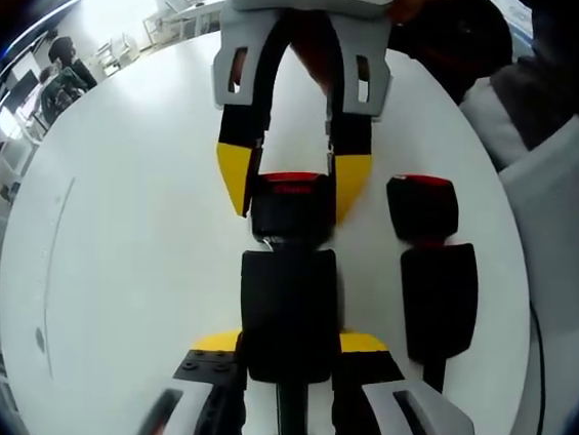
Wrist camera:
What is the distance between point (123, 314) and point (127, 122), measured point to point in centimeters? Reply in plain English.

I get 26.0 cm.

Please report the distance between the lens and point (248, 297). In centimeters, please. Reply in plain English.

It's 10.3 cm away.

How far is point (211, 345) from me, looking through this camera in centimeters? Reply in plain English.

Approximately 8.1 cm.

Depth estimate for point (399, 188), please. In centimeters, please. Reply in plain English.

13.3 cm.

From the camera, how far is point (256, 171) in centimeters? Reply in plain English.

Somewhere near 13.4 cm.

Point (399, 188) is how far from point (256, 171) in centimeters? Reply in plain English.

Best guess: 9.5 cm.

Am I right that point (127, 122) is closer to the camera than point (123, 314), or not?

No

